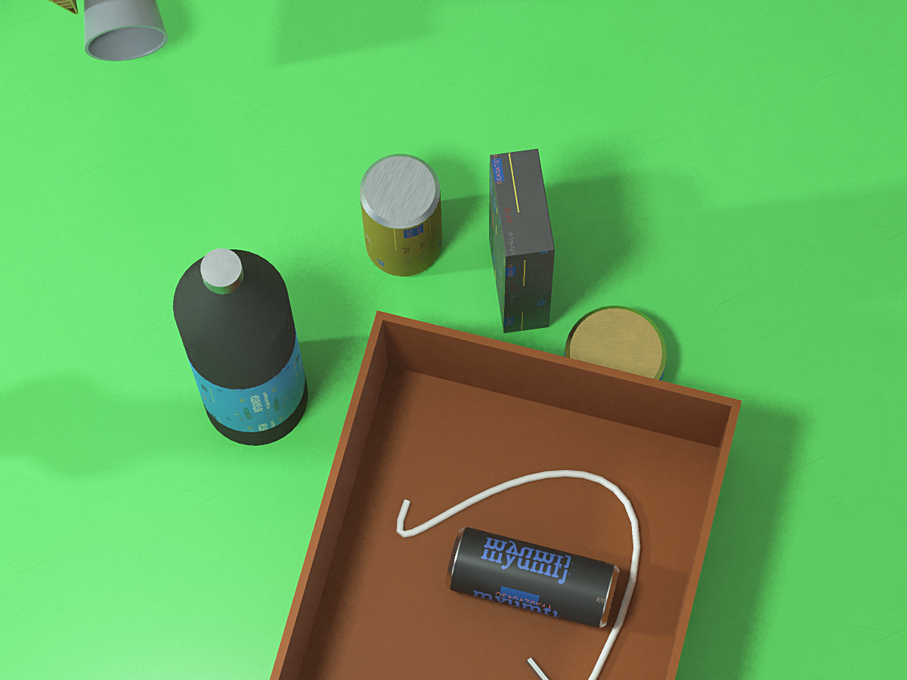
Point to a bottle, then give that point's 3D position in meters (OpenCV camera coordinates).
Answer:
(242,345), at (-0.158, 0.004, 1.941)

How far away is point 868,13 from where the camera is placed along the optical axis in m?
2.291

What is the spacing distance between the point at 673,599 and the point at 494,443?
7.78 inches

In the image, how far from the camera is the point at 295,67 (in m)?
2.279

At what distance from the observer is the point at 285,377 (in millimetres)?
2047

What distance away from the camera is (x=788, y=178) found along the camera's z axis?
88.23 inches

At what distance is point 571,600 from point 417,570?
0.138 meters

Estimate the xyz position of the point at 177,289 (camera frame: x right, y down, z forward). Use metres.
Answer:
(-0.209, -0.039, 1.962)

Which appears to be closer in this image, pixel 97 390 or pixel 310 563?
pixel 310 563

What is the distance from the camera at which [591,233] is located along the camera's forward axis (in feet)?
7.305

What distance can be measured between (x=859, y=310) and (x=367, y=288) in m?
0.419

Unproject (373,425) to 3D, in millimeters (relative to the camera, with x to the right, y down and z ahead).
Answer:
(-67, 72, 2170)

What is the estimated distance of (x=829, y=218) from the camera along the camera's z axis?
7.312 ft

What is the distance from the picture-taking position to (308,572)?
2.010 m

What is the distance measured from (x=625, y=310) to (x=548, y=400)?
3.89 inches

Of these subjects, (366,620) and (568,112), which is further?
(568,112)

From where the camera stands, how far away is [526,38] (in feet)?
7.501
